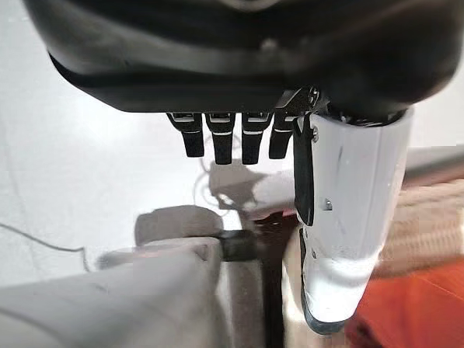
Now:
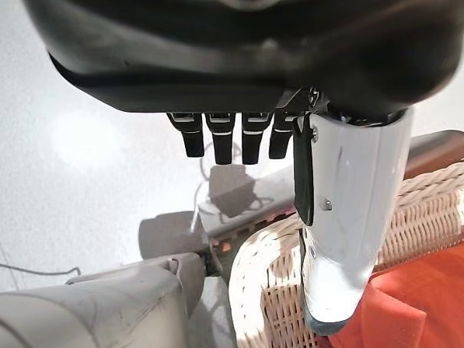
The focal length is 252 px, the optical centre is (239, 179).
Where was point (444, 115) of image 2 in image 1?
out of view
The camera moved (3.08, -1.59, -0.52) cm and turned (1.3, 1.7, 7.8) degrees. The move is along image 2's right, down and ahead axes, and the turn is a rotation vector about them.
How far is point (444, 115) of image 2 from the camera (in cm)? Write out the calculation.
In image 1: out of view, so can't triangulate
Depth by eye ≈ 56.5 cm
